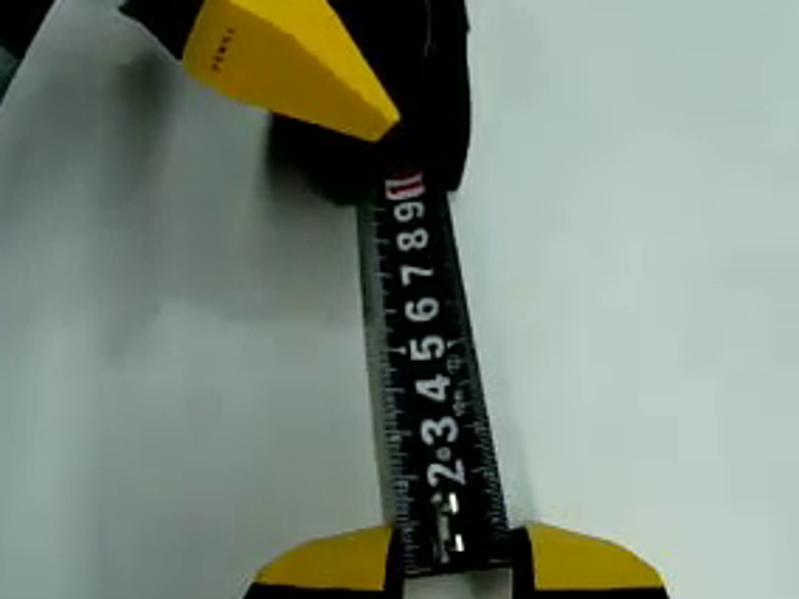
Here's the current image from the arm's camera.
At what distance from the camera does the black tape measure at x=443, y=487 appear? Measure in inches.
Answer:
4.4in.
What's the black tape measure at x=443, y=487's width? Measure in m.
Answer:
0.023m.
